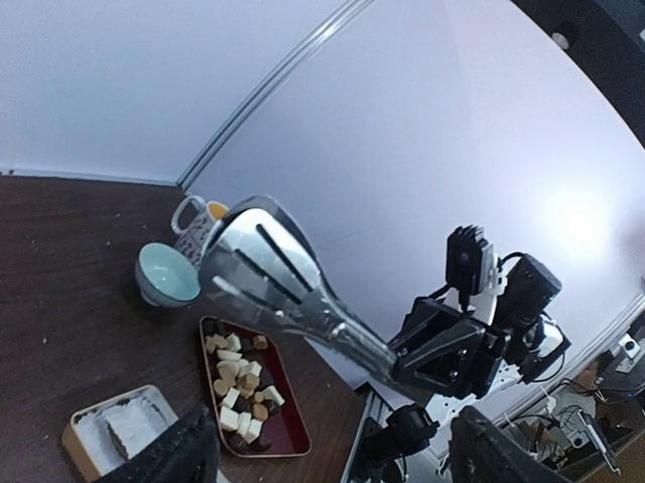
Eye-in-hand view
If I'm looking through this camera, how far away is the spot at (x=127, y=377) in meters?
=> Approximately 0.343 m
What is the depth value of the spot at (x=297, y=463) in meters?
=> Approximately 0.447 m
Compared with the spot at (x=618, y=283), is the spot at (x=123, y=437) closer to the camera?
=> Yes
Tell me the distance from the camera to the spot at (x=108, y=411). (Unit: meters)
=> Approximately 0.273 m
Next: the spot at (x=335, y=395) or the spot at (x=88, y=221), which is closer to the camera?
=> The spot at (x=88, y=221)
